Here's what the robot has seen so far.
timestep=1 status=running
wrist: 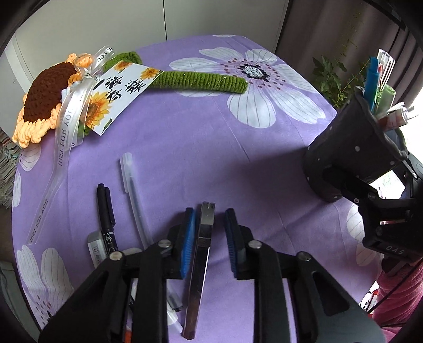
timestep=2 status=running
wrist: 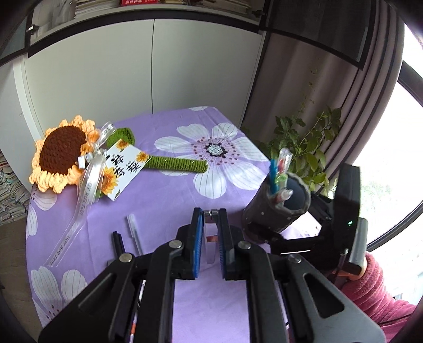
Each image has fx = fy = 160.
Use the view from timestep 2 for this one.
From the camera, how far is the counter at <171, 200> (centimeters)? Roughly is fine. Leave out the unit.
27
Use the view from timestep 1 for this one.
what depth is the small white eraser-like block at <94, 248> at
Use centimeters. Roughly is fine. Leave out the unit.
10
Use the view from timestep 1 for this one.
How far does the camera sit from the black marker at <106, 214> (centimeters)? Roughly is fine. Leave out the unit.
11
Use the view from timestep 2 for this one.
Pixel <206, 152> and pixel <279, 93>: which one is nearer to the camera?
pixel <206, 152>
